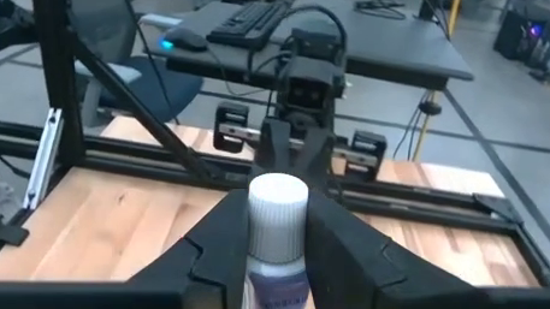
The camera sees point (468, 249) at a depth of 2.0 ft.
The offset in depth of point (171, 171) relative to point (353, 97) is -8.4 ft.
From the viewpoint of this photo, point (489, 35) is 17.5 ft away.
